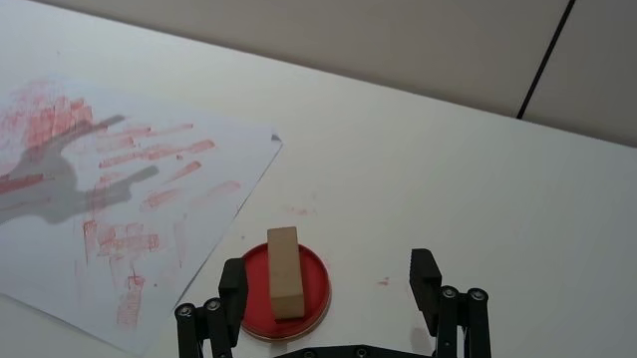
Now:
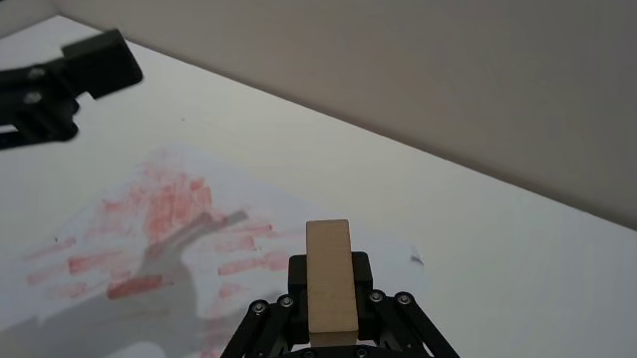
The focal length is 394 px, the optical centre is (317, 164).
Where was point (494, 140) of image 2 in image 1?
[338, 45]
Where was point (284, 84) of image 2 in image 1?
[161, 19]
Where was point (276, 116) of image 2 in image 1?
[155, 47]
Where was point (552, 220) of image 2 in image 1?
[384, 103]
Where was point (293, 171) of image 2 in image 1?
[170, 87]
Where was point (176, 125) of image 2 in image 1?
[54, 60]
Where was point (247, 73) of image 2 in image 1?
[125, 13]
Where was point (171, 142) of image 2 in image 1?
[49, 73]
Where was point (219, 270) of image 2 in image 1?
[100, 165]
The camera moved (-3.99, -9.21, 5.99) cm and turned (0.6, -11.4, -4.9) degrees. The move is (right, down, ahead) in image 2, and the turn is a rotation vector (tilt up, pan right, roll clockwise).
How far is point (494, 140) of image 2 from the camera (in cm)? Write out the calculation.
Match in image 1: (338, 45)
Lens distortion: small
Corrected for the turn = (338, 45) rotated by (-0.6, 11.4, 4.9) degrees = (429, 51)
Disparity in y = 51 - 140 = -89 px
Pixels from centre = 51 - 164 = -113 px
Depth = (focal length × move down - pixels from centre × move ahead) / disparity = (394 × (-9.21) - (-113) × 5.99) / (-89) = (-3628.74 - (-676.87)) / (-89) = -2951.87 / (-89) = 33.2 cm
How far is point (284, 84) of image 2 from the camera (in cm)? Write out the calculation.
Match in image 1: (161, 19)
Lens distortion: small
Corrected for the turn = (161, 19) rotated by (-0.6, 11.4, 4.9) degrees = (258, 22)
Disparity in y = 22 - 84 = -62 px
Pixels from centre = 22 - 164 = -142 px
Depth = (focal length × move down - pixels from centre × move ahead) / disparity = (394 × (-9.21) - (-142) × 5.99) / (-62) = (-3628.74 - (-850.58)) / (-62) = -2778.16 / (-62) = 44.8 cm
